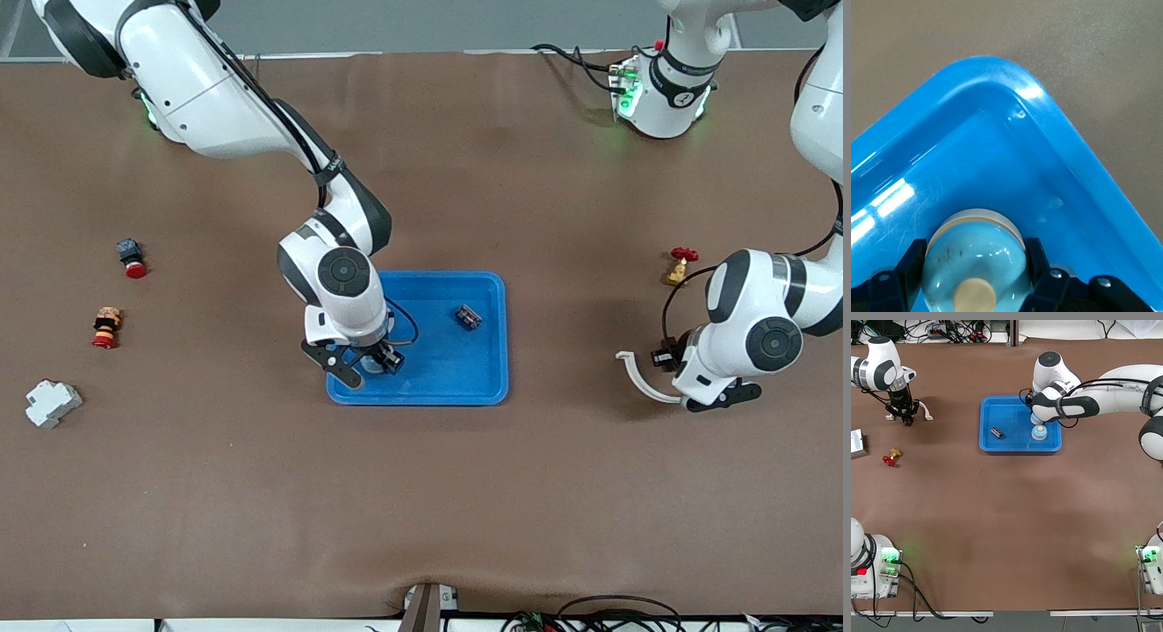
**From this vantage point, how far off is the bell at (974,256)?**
0.120 m

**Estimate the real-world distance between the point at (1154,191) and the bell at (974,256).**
0.117 m

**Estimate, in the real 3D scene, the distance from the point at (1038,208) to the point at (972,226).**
0.046 m

